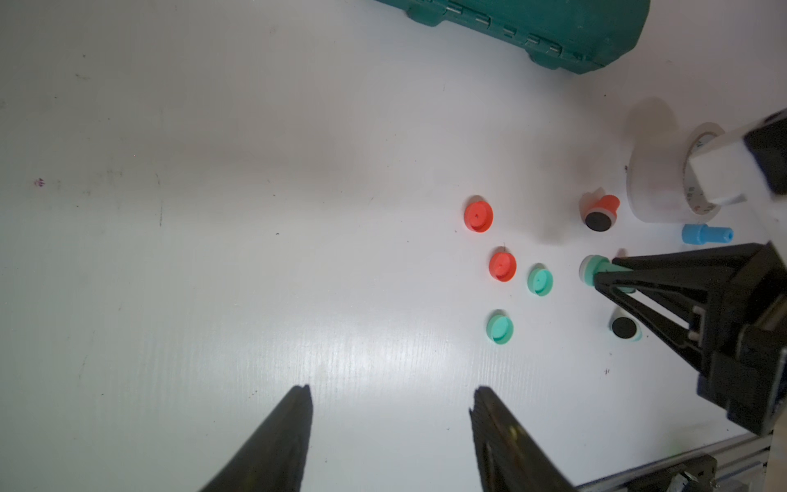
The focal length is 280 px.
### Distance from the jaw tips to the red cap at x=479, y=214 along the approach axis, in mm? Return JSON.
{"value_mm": 174}

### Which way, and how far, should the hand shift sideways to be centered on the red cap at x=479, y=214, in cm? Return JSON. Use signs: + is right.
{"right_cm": 8.0}

